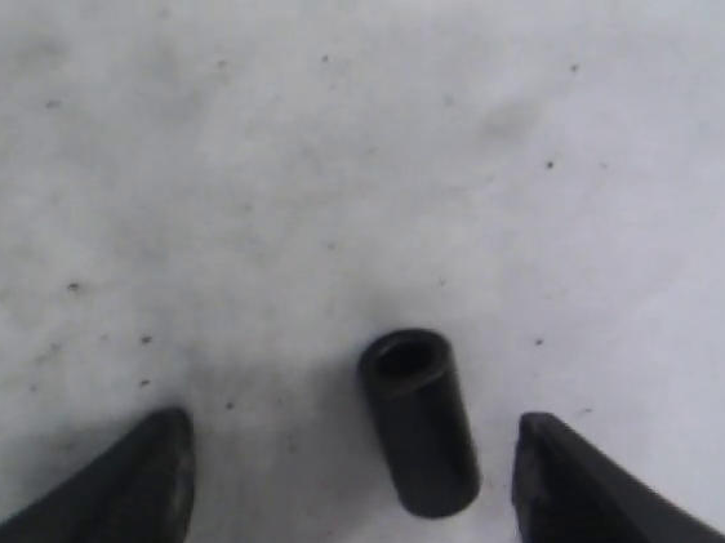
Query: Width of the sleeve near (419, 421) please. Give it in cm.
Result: 1.9
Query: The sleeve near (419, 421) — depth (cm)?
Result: 12.0
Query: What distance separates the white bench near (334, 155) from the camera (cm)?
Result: 10.4
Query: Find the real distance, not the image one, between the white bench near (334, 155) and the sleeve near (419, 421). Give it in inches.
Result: 2.1
